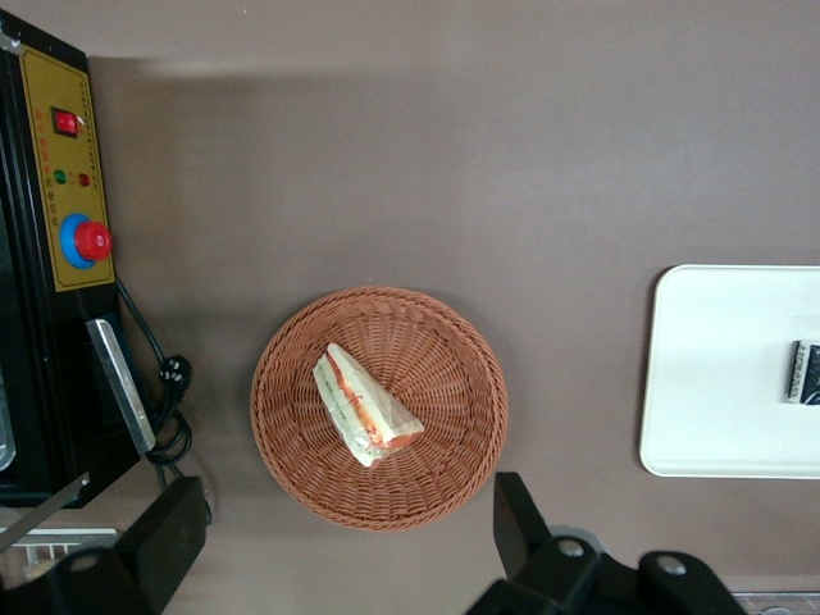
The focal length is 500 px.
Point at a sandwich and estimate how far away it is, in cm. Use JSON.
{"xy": [365, 409], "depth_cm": 51.4}
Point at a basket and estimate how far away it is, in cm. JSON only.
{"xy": [295, 410], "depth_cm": 60.9}
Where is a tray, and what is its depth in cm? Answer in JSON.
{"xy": [718, 372], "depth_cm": 60.2}
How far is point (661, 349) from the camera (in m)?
0.597
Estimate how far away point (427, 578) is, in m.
0.663
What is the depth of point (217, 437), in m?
0.631
